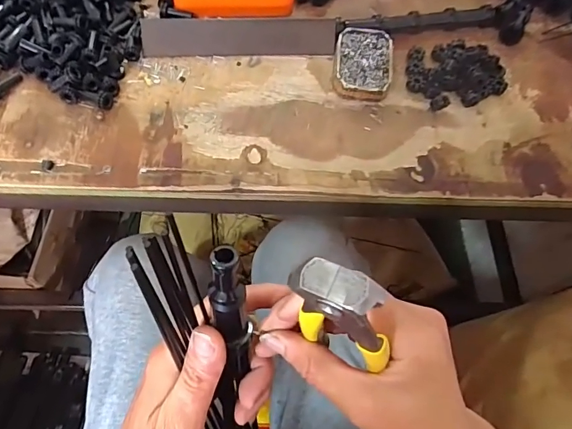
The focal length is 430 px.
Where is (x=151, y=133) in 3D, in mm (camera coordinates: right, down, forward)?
(-139, -84, 431)

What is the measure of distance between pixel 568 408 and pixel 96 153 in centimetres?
60.0

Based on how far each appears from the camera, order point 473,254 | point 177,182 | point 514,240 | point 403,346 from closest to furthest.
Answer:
point 403,346 → point 177,182 → point 514,240 → point 473,254

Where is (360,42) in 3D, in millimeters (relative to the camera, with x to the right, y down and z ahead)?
(82, -194, 486)

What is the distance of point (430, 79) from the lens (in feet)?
1.596

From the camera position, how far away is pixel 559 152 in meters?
0.464

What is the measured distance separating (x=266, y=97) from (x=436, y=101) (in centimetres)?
18.1

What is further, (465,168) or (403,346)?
(465,168)

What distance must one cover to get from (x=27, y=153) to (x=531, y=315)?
678mm

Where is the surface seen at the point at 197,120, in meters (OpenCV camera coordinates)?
(-0.095, -0.099, 0.444)

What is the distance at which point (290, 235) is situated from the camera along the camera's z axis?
49.1 centimetres

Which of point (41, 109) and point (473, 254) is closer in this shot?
point (41, 109)

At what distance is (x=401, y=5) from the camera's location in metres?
0.552

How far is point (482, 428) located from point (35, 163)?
1.402 ft

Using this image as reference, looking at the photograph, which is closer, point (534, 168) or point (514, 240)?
point (534, 168)

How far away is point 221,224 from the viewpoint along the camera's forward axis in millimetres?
1165

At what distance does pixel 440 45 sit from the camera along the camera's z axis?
50.1cm

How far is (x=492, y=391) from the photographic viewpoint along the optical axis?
614 millimetres

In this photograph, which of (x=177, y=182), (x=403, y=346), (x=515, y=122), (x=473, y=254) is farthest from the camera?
(x=473, y=254)

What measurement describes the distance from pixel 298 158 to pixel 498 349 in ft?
1.442

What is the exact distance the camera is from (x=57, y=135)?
0.417 meters

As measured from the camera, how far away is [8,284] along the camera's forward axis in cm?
89.9

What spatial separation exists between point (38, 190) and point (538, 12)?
609 mm
